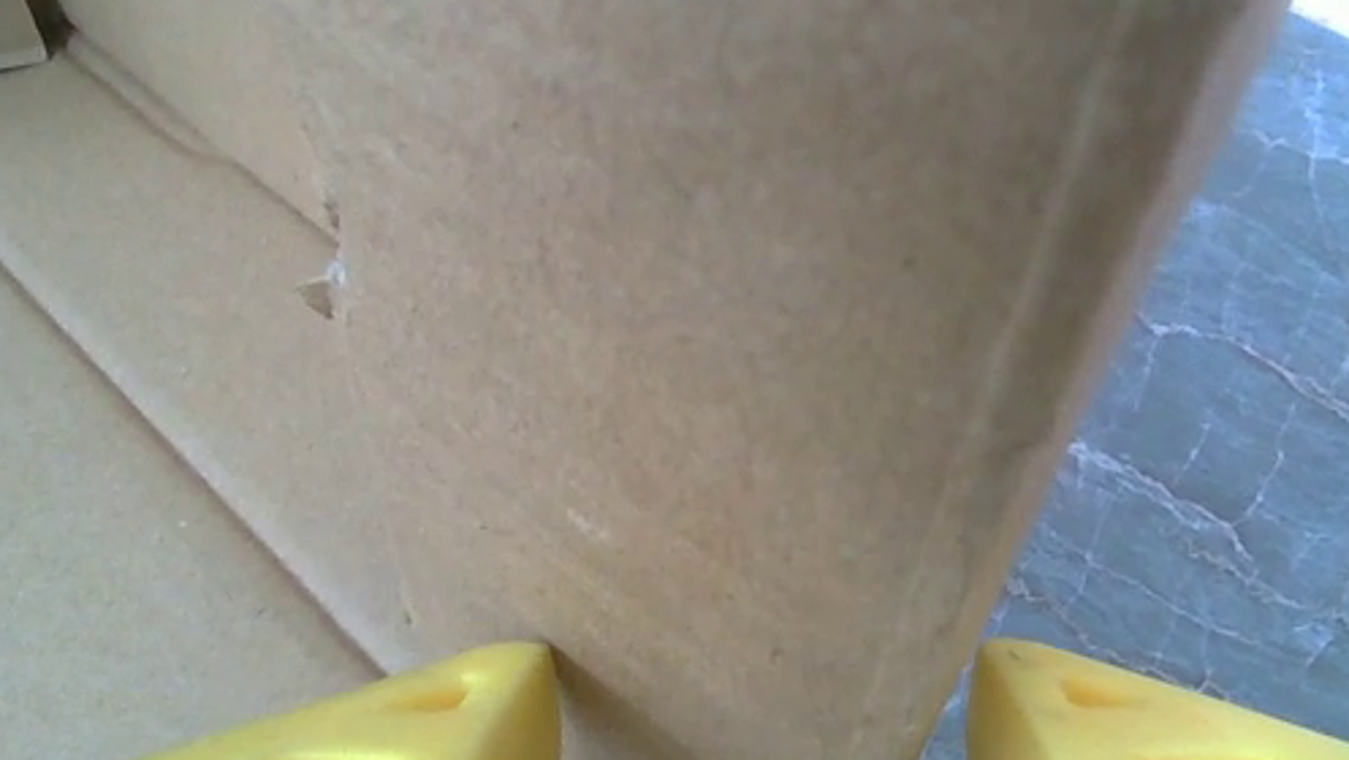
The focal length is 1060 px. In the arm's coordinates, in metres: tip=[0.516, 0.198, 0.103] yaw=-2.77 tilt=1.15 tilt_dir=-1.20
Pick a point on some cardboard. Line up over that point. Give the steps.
Cardboard: at (742, 44)
Going straight down, the gripper lands at: (767, 691)
Offset right in the picture ≈ -0.002 m
Offset up in the picture ≈ 0.012 m
Picture right, in the arm's axes = (cos(yaw), sin(yaw)) = (cos(-2.77), sin(-2.77)) = (-0.932, -0.363)
Picture up, in the arm's axes = (-sin(yaw), cos(yaw)) = (0.363, -0.932)
Move = offset right * picture right + offset up * picture up = -0.002 * (-0.932, -0.363) + 0.012 * (0.363, -0.932) = (0.006, -0.010) m
Goal = tip + move = (0.516, 0.198) + (0.006, -0.010) = (0.522, 0.188) m
Length of the move = sqrt(0.006^2 + (-0.010)^2) = 0.012 m
Lined up already (within 0.02 m)? 0.012 < 0.02, so yes
